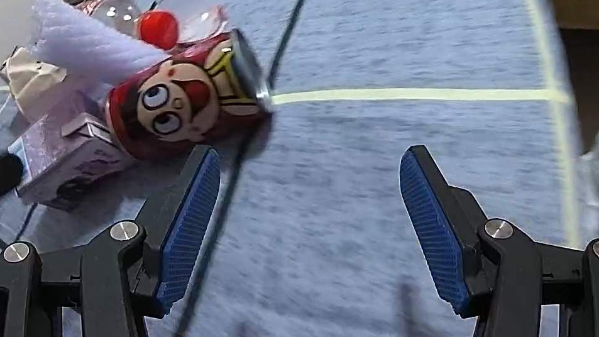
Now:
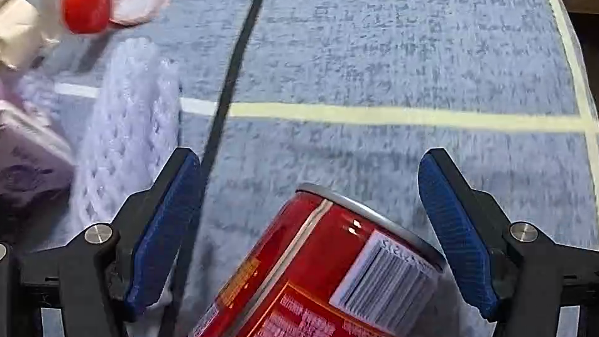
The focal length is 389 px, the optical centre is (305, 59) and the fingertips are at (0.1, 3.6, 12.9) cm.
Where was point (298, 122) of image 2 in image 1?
[317, 102]
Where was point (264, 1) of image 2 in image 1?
[298, 21]
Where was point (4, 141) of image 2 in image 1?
[89, 145]
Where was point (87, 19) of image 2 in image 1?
[160, 39]
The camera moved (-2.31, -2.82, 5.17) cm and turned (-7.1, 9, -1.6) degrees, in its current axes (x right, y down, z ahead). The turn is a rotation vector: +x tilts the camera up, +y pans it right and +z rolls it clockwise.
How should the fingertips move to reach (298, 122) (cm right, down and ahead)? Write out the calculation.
Same point in image 1: (317, 102)
Lens distortion: small
With the camera's turn undone = (317, 102) rotated by (7.1, -9, 1.6) degrees = (255, 53)
Shift in y = 53 - 122 = -69 px
Pixels from centre = 53 - 59 = -6 px
Depth = (focal length · move down - pixels from centre · move ahead) / shift = (389 · (-2.82) - (-6) · 5.17) / (-69) = (-1096.98 - (-31.02)) / (-69) = -1065.96 / (-69) = 15.4 cm
Right of the camera = (x - centre x) · depth / focal length = (298 - 305) · 15.4 / 389 = -0.3 cm
Down from the camera = (y - centre y) · depth / focal length = (122 - 59) · 15.4 / 389 = 2.5 cm
From the fingertips = (right, down, depth) - fingertips = (-0.3, 2.5, 15.4) - (0.1, 3.6, 12.9) = (-0.4, -1.1, 2.5) cm
Between the fingers? no
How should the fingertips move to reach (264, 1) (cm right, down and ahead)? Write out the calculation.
Same point in image 1: (298, 21)
Lens distortion: small
With the camera's turn undone = (298, 21) rotated by (7.1, -9, 1.6) degrees = (237, -31)
Shift in y = -31 - 1 = -32 px
Pixels from centre = -31 - 59 = -90 px
Depth = (focal length · move down - pixels from centre · move ahead) / shift = (389 · (-2.82) - (-90) · 5.17) / (-32) = (-1096.98 - (-465.3)) / (-32) = -631.68 / (-32) = 19.7 cm
Right of the camera = (x - centre x) · depth / focal length = (264 - 305) · 19.7 / 389 = -2.1 cm
Down from the camera = (y - centre y) · depth / focal length = (1 - 59) · 19.7 / 389 = -2.9 cm
From the fingertips = (right, down, depth) - fingertips = (-2.1, -2.9, 19.7) - (0.1, 3.6, 12.9) = (-2.2, -6.5, 6.8) cm
Between the fingers? no
